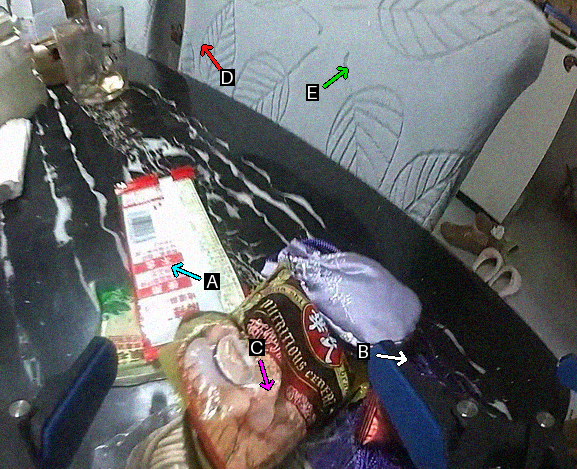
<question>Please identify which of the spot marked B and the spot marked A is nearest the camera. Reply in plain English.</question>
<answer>Should be the spot marked B.</answer>
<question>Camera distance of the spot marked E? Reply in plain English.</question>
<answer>Depth: 289 millimetres.</answer>
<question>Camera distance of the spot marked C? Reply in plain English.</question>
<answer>Close to 92 millimetres.</answer>
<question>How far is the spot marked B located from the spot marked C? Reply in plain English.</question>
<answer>46 millimetres</answer>
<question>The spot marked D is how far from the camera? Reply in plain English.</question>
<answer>380 millimetres.</answer>
